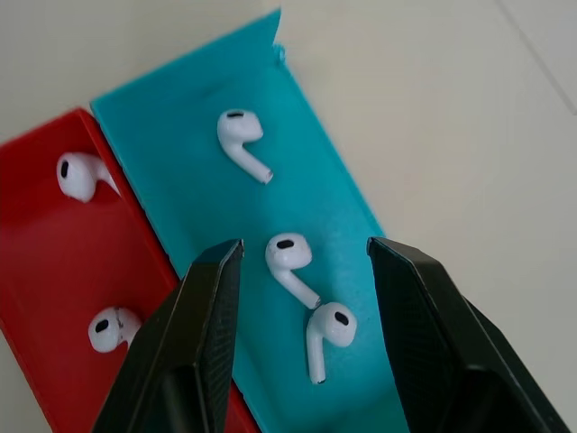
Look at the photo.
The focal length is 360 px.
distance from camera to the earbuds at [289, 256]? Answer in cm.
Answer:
About 15.3 cm from the camera.
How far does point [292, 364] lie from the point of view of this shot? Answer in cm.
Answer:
The camera is 16.2 cm from point [292, 364].
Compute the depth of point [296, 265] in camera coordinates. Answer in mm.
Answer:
Somewhere near 154 mm.
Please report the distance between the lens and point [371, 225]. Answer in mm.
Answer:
Close to 168 mm.
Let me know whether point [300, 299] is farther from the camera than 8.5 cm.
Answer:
Yes
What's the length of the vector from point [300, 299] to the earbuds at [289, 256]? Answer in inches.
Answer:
Approximately 0.9 in.
